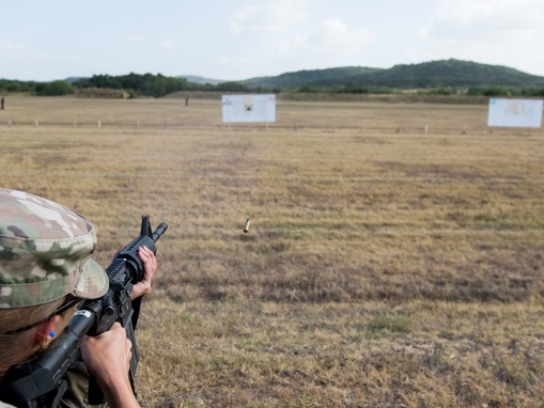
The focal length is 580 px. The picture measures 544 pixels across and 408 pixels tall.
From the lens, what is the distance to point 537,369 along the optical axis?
4623 mm

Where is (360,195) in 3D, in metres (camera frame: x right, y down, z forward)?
(1.98, -0.17, 13.24)

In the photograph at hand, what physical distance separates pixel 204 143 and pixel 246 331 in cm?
1914

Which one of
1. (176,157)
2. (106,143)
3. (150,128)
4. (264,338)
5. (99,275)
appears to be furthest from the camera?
(150,128)

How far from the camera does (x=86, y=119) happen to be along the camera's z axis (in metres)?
39.2

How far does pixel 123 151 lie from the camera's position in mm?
20723

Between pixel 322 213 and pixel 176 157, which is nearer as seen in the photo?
pixel 322 213

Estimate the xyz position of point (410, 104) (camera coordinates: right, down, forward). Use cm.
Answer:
(1600, -1150, 6864)

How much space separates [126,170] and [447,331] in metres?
12.2

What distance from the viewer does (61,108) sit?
171 ft

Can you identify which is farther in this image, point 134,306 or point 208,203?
point 208,203

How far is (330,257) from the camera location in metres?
8.39

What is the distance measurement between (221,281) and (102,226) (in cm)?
358

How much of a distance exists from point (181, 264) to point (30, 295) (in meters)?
6.55

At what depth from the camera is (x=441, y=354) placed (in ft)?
16.1

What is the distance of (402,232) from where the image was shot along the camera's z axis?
10.1 m

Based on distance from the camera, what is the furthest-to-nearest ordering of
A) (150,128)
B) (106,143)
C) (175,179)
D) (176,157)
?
(150,128), (106,143), (176,157), (175,179)

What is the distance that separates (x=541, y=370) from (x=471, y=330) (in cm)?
103

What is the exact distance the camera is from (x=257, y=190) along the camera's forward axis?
13562 mm

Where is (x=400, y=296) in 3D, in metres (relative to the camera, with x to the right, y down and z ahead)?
(1.50, 1.09, 6.87)

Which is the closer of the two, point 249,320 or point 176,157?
point 249,320

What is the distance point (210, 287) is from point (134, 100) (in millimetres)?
63655

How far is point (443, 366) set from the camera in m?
4.61
